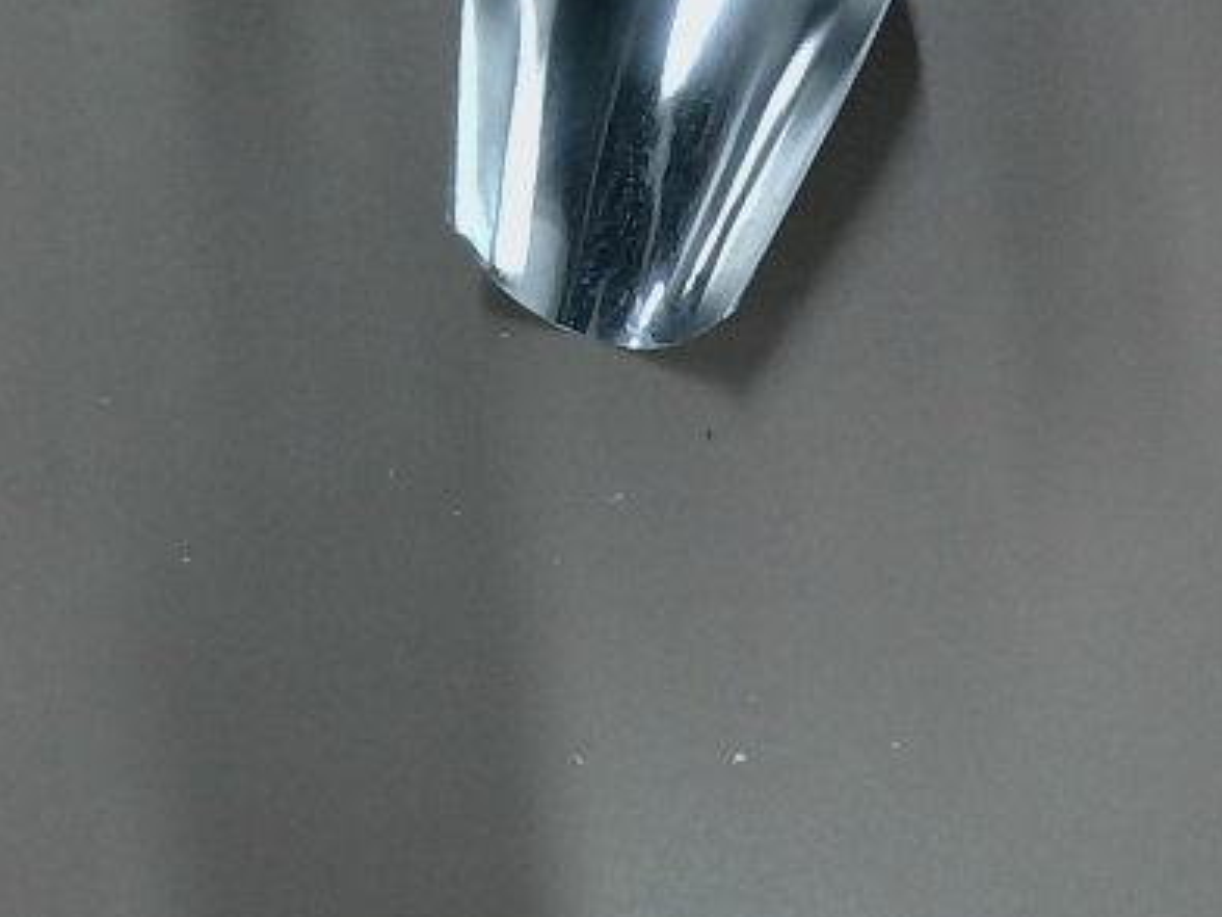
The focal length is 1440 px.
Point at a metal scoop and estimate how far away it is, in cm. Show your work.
Location: (665, 67)
Edge pixels: (455, 65), (848, 88)
Size in pixels = sqrt((848 - 455)^2 + (88 - 65)^2) = 394 px
Actual size ≈ 8.9 cm
Distance = focal length * actual size / size in pixels = 1440 * 8.9 / 394 = 32.5 cm
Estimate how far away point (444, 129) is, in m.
0.35
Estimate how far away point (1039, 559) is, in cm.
35.1
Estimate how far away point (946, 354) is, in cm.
35.0
